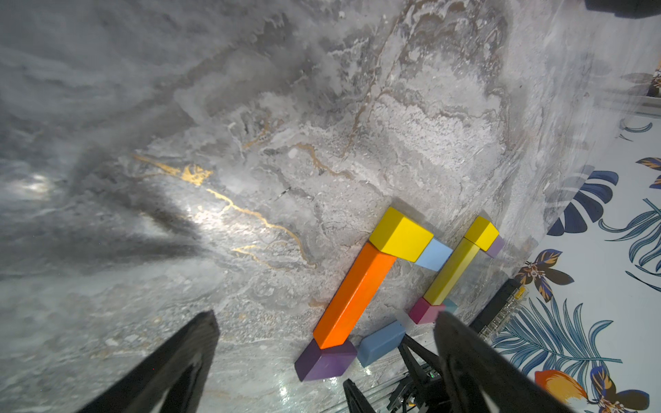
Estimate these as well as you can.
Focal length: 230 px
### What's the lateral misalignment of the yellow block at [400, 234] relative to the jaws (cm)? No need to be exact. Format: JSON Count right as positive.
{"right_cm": 6}

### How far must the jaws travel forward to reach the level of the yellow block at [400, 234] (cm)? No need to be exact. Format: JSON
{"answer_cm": 8}

